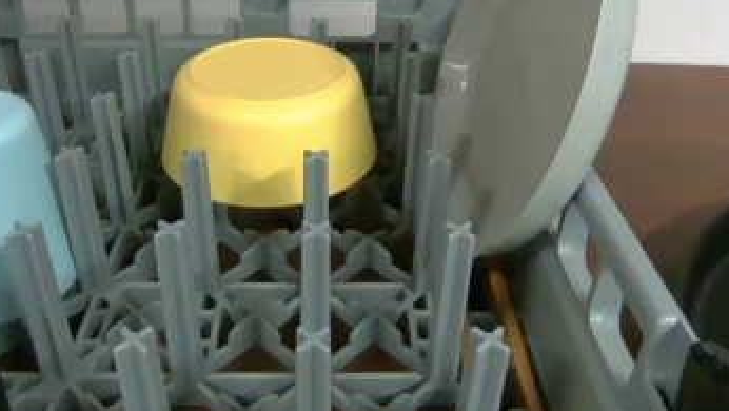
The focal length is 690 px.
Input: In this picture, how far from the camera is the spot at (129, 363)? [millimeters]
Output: 204 millimeters
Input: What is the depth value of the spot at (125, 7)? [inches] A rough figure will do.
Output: 18 inches
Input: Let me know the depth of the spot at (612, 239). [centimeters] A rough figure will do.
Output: 24 centimeters
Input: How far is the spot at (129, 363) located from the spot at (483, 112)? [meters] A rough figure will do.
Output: 0.24 meters
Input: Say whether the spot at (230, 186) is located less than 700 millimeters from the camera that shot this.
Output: yes
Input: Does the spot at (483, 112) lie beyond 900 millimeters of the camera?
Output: no
